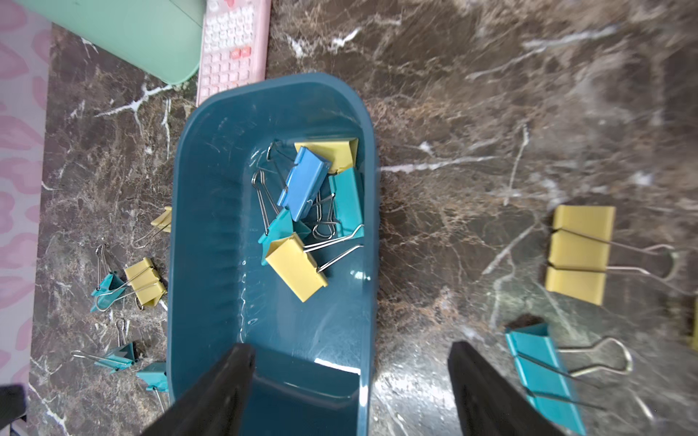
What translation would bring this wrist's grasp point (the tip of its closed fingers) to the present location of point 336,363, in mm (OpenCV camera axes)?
(-9, 63, 112)

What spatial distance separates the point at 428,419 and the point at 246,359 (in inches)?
6.40

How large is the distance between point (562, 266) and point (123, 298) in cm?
47.2

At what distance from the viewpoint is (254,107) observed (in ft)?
0.625

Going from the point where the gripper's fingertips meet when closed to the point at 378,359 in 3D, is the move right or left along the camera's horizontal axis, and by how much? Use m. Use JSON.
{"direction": "right", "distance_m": 0.026}

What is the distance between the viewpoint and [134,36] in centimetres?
23.4

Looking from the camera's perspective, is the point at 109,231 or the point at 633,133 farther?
the point at 109,231

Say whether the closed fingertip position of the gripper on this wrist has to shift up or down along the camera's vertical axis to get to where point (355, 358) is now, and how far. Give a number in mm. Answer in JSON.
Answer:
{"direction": "down", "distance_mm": 56}

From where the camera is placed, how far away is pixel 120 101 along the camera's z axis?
13.47 inches

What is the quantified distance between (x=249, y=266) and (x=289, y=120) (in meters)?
0.134

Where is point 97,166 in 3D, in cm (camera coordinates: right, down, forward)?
(-36.5, -7.2, 35.9)

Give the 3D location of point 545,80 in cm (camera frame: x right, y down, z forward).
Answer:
(13.2, -8.5, 16.2)

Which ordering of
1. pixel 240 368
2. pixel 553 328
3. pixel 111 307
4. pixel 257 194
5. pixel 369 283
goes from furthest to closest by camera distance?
pixel 111 307, pixel 257 194, pixel 553 328, pixel 369 283, pixel 240 368

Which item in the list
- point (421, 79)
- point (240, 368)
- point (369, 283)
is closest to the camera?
point (240, 368)

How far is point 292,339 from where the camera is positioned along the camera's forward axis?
0.223 m

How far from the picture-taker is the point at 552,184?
15.9 centimetres

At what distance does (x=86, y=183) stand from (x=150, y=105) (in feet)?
0.568

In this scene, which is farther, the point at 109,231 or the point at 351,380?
the point at 109,231

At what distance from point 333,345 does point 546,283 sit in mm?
160

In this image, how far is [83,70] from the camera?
1.251 ft

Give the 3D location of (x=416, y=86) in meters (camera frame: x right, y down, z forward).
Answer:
(0.056, -0.097, 0.193)

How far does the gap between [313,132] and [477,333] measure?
0.636 ft

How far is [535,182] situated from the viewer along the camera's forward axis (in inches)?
6.39

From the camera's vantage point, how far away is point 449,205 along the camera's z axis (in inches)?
7.14

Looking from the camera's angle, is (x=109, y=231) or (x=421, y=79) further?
(x=109, y=231)

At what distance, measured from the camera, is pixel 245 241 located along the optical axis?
0.786ft

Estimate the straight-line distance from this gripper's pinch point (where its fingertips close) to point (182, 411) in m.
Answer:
0.054
